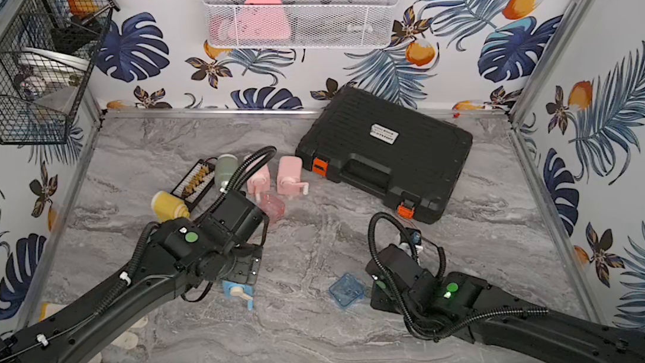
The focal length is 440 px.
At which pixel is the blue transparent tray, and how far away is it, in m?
(345, 289), 0.922 m
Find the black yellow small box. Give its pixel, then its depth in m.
(193, 180), 1.080 m
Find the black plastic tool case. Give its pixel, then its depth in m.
(428, 160), 1.049 m
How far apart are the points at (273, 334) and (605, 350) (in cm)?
55.4
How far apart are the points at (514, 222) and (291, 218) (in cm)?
51.8
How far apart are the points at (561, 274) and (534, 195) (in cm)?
22.2
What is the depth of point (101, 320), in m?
0.457
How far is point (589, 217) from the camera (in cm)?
98.7
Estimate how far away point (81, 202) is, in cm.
105.9
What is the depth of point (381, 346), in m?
0.850
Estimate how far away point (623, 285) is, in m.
0.879
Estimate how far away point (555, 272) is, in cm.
94.4
